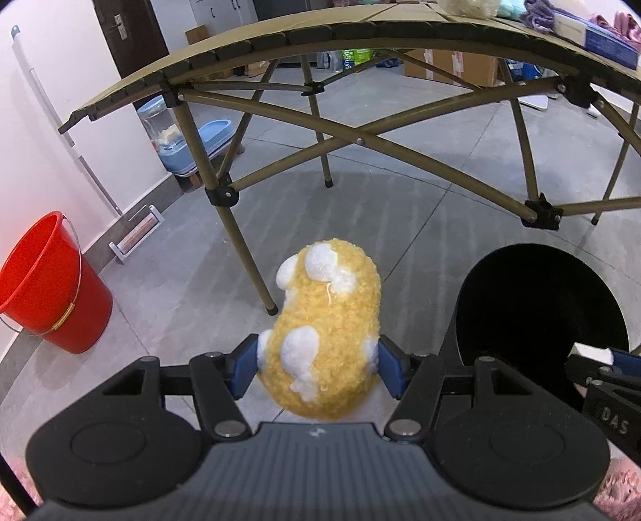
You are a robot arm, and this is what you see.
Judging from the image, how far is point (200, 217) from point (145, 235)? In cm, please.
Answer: 21.3
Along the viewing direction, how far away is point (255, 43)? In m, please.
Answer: 0.164
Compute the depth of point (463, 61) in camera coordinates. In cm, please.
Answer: 116.8
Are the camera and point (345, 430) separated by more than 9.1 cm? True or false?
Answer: false
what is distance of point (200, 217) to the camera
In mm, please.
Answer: 881
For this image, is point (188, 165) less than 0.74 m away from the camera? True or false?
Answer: false
